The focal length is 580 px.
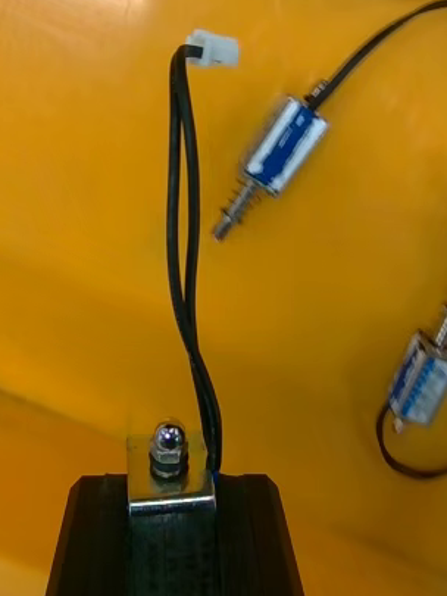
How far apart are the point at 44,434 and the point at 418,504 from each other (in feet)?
0.507

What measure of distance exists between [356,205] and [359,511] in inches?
5.18

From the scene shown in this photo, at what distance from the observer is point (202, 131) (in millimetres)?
190

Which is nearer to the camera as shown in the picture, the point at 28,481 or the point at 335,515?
the point at 28,481

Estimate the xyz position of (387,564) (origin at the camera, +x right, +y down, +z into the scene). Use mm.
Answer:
(68, 110, 262)

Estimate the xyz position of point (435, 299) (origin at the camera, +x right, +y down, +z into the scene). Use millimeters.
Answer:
(77, 0, 219)

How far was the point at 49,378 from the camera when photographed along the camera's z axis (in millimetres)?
226

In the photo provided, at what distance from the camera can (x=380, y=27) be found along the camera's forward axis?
0.179 meters

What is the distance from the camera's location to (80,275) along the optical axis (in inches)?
8.25

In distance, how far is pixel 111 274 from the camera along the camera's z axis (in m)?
0.210

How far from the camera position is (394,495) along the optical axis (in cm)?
25.4

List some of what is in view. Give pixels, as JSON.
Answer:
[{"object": "black cable", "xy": [191, 249]}]

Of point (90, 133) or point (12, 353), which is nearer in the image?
point (90, 133)

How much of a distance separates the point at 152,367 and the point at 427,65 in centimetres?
14.5

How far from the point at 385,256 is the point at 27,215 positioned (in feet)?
0.423

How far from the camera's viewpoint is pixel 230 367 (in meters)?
0.227

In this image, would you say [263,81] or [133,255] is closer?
[263,81]

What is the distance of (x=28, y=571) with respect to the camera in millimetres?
178
